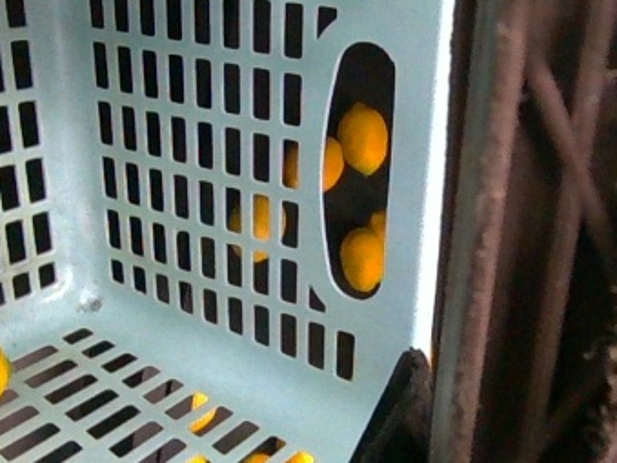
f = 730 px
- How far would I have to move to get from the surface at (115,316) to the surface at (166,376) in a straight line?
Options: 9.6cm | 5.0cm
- 5.0cm
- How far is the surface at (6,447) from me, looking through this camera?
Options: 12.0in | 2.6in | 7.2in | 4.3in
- 12.0in
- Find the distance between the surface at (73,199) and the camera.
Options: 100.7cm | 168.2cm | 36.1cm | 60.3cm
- 36.1cm
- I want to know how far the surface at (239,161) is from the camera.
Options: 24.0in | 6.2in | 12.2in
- 12.2in
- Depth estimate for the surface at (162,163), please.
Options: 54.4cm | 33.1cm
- 33.1cm
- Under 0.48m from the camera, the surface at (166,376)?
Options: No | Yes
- Yes
